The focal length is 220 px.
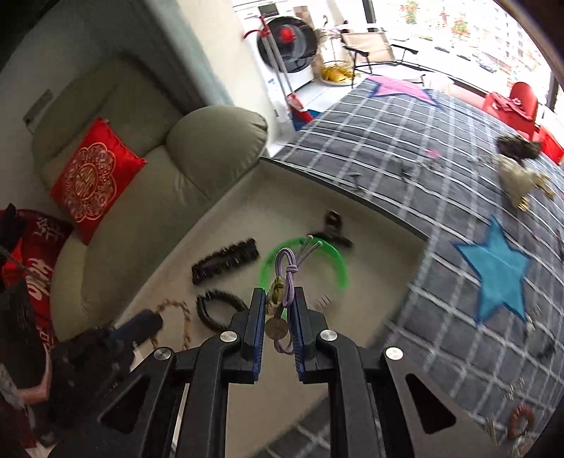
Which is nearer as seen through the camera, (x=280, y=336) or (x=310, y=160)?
(x=280, y=336)

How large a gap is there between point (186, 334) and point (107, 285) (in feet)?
1.444

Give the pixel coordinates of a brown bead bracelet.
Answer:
(521, 421)

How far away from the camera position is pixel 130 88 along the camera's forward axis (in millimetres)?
616

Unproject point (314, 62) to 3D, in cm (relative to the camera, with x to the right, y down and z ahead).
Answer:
(34.8, -158.3, 142.5)

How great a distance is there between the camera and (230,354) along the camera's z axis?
0.241 ft

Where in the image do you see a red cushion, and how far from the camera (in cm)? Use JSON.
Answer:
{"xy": [93, 179], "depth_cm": 56.9}

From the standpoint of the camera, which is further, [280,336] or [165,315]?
[165,315]

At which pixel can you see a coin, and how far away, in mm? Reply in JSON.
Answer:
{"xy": [276, 329], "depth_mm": 112}

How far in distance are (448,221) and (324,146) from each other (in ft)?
0.626

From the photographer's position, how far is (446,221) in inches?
7.00

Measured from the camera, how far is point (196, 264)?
0.758 ft

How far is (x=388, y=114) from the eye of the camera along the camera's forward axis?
0.926 ft

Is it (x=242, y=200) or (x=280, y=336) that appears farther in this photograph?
(x=242, y=200)

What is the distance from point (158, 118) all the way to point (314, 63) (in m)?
1.517

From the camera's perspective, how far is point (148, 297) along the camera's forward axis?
0.733ft

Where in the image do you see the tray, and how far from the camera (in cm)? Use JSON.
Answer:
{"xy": [246, 387], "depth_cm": 15.9}

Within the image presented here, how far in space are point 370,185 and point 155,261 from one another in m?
0.491

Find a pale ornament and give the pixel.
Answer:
(516, 179)

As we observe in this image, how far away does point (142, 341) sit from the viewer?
0.146m

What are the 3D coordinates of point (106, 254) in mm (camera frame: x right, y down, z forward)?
(-480, 40, 479)

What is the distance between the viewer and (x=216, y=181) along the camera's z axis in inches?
18.52
